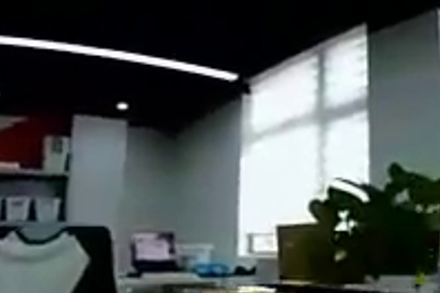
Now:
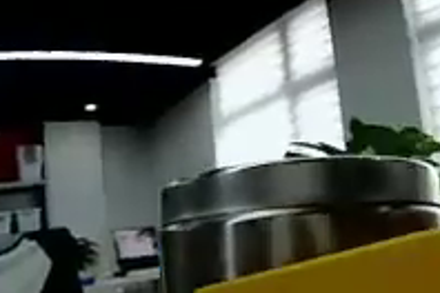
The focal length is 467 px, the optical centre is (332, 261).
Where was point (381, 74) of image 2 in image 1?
[411, 112]
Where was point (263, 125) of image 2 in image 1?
[291, 147]
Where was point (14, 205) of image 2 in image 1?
[34, 192]
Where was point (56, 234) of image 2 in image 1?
[95, 231]
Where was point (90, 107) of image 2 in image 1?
[121, 106]
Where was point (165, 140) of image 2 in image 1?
[191, 149]
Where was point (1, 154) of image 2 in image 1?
[28, 140]
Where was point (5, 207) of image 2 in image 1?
[25, 193]
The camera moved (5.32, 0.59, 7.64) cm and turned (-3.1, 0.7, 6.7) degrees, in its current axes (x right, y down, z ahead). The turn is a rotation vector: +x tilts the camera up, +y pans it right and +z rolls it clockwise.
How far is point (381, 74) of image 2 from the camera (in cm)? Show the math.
Same point in image 1: (411, 112)
Lens distortion: too large to triangulate
Depth by eye: about 276.5 cm
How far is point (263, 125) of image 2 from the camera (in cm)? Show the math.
Same point in image 1: (291, 147)
Lens distortion: too large to triangulate
Depth by eye: about 376.1 cm
